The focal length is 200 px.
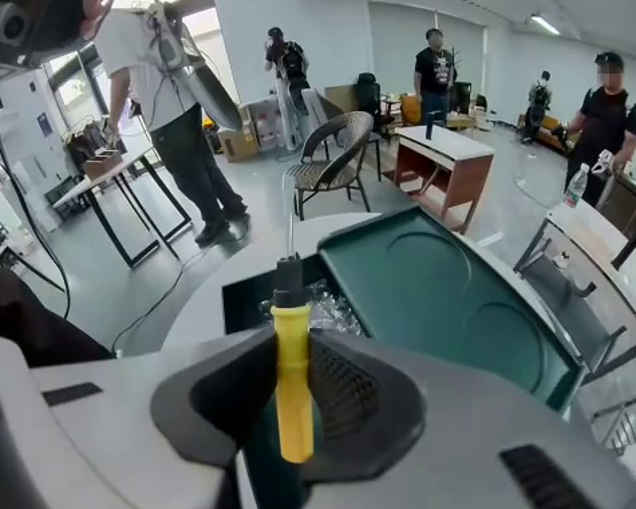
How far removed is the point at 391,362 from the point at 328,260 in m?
0.139

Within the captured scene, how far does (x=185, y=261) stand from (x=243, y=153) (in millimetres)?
2140

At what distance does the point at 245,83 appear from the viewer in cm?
250.5

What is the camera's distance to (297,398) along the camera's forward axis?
0.099m

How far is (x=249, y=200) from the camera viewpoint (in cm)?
185.6

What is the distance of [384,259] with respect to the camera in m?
0.200

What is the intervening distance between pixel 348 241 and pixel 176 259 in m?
1.576

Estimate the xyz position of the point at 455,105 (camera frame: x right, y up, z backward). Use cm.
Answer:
(302.9, 303.4, -321.7)

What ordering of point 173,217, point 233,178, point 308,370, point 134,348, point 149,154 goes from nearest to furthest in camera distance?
point 308,370, point 134,348, point 173,217, point 233,178, point 149,154

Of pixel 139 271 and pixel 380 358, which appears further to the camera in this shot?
pixel 139 271

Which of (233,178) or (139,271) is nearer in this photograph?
(139,271)

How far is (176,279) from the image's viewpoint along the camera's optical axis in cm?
119.9

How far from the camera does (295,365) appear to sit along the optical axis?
0.322 ft

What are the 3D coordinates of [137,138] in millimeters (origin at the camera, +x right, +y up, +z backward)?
(-3527, 2211, -2658)

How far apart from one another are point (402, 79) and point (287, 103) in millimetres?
2713

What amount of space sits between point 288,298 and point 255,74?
3.890 meters

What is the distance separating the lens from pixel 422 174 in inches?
59.95

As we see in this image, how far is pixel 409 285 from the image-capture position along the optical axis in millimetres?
179

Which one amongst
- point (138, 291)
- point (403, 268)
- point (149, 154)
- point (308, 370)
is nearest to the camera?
point (308, 370)

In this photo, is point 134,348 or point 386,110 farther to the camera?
point 386,110

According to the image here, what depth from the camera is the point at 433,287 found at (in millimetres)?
175

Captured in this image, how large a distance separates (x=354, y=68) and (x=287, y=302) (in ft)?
14.271

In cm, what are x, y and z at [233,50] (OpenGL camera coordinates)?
(-126.1, 320.2, -207.5)
